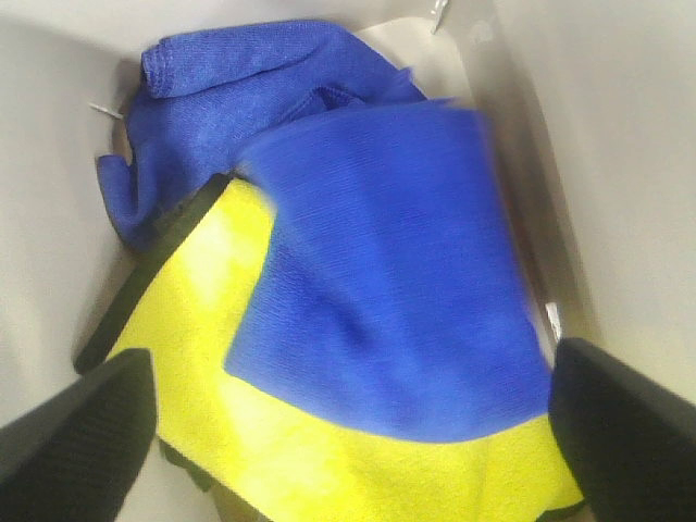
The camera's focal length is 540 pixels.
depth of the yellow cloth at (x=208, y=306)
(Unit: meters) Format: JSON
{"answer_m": 0.26}
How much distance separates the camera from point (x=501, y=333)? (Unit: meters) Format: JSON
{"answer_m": 0.23}
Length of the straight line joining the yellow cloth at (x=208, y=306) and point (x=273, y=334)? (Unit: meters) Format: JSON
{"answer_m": 0.04}
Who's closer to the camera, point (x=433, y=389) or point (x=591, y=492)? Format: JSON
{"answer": "point (x=591, y=492)"}
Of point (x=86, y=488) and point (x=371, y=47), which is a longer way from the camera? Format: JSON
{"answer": "point (x=371, y=47)"}
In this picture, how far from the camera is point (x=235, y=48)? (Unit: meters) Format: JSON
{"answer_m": 0.28}
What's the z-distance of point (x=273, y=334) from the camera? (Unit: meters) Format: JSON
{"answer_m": 0.25}
